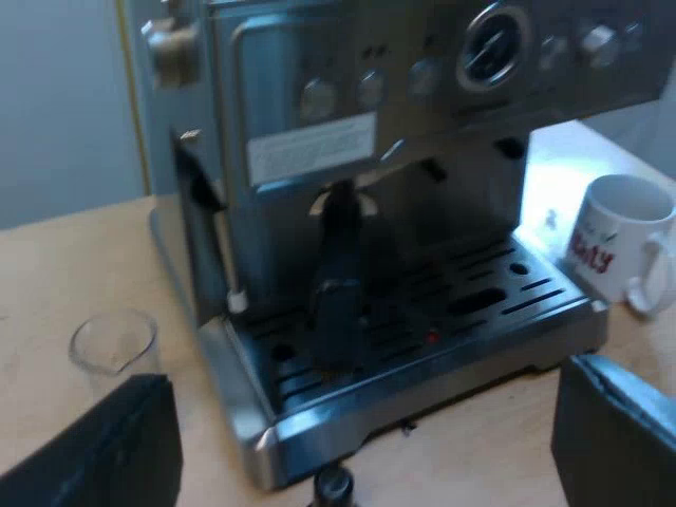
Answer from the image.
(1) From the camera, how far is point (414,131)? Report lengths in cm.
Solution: 35.1cm.
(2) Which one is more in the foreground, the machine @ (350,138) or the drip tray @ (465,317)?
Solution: The machine.
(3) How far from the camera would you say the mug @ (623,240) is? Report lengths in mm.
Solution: 569mm.
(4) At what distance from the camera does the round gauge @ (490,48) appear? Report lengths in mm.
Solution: 344mm.
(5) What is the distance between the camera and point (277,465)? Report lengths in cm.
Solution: 43.8cm.
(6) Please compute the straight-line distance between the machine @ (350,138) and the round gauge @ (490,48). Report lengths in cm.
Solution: 9.1cm.
